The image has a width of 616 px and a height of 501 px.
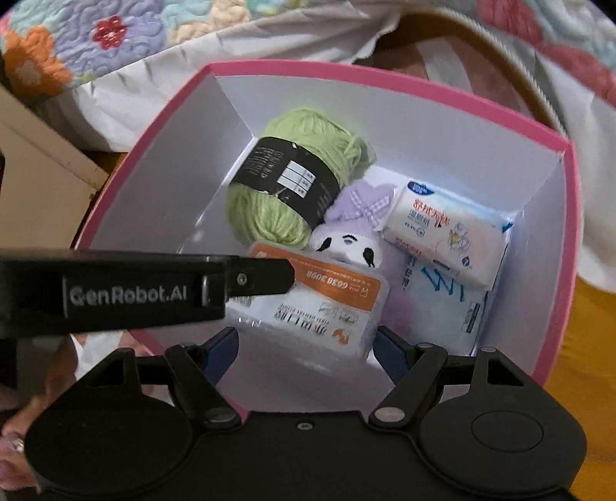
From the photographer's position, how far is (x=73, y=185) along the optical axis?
30.7 cm

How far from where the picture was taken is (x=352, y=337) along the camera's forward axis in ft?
0.374

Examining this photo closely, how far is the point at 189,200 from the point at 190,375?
8.61 inches

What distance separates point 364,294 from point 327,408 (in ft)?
0.371

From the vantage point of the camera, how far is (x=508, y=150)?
13.5 cm

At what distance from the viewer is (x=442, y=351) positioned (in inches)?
3.40

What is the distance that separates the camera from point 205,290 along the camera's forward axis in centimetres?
8.1

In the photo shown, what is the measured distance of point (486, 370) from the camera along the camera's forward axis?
68 mm

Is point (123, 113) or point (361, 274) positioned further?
point (123, 113)

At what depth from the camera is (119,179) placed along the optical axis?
0.177 metres

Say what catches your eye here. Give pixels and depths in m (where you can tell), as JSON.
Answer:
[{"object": "pink box", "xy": [385, 80], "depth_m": 0.145}, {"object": "orange label", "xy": [319, 304], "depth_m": 0.120}, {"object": "beige board", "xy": [38, 161]}, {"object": "tissue pack", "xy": [442, 238], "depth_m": 0.165}, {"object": "purple hat", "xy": [346, 243], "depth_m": 0.187}, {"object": "green yarn ball", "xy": [269, 216], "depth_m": 0.183}]

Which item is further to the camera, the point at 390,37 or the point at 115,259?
the point at 390,37

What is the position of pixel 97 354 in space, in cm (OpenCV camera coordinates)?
(-24.4, 10.4, 26.2)

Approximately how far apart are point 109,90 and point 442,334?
45.5 centimetres

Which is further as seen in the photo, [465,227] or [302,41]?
[302,41]

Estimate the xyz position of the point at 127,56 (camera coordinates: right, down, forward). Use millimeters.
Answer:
(-211, -249, 221)

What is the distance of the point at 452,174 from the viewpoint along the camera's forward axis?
190 mm

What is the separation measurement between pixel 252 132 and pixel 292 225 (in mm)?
157
